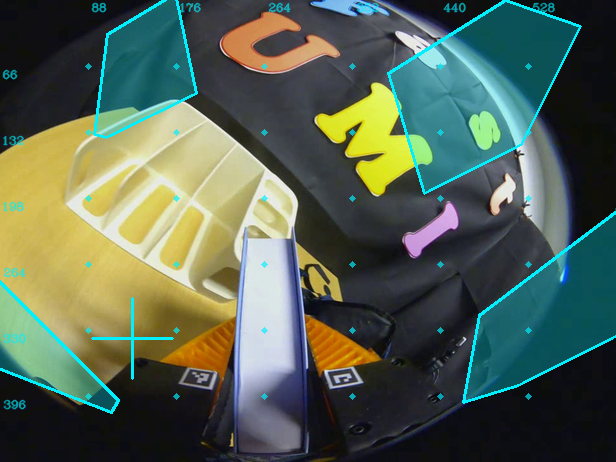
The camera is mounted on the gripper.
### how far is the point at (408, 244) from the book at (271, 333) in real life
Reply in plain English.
75.5 cm

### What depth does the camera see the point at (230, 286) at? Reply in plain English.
The depth is 32.4 cm.

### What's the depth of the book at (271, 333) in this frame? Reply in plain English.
It's 9.6 cm away.

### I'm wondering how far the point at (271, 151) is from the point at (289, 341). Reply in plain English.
Somewhere around 56.0 cm.

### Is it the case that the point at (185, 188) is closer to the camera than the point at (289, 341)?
nope

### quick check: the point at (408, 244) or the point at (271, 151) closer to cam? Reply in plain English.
I'd say the point at (271, 151).

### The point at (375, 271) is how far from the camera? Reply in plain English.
The camera is 79.4 cm from the point at (375, 271).

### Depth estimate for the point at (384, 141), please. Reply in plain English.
55.4 cm or so.

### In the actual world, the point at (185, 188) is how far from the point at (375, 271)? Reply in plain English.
Around 75.0 cm, point to point.

